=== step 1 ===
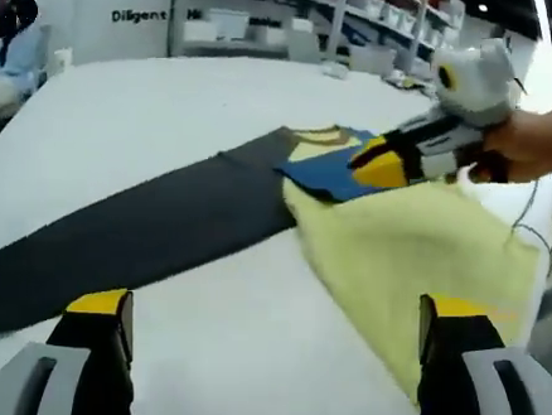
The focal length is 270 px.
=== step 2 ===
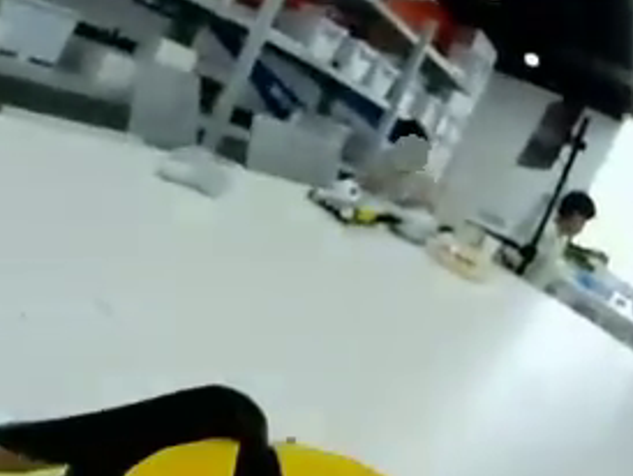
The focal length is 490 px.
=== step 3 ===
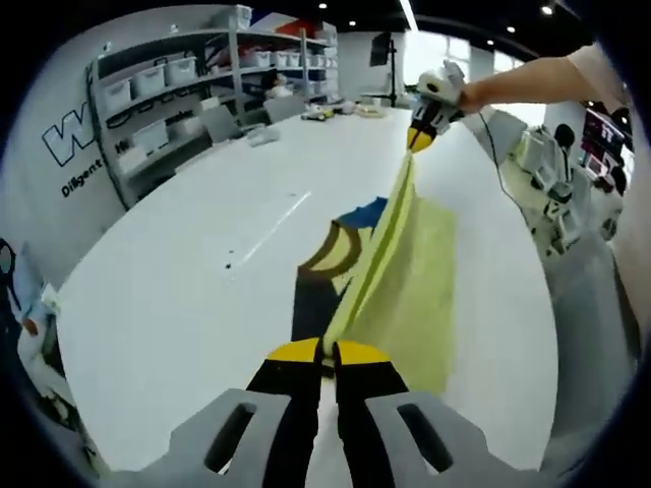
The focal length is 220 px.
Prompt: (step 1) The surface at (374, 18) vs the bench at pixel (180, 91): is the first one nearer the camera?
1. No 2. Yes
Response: 1

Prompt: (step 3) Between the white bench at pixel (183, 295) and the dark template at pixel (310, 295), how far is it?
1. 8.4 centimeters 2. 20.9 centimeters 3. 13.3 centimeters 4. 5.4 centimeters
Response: 2

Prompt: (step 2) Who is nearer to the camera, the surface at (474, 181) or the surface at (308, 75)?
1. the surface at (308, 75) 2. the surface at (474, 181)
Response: 1

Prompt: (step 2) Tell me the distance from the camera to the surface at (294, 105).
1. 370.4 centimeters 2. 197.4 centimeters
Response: 1

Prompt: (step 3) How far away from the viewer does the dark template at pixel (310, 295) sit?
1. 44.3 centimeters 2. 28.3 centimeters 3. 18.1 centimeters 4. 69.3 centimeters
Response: 2

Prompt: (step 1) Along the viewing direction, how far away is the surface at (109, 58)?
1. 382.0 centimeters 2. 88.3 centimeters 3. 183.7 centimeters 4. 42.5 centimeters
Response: 3

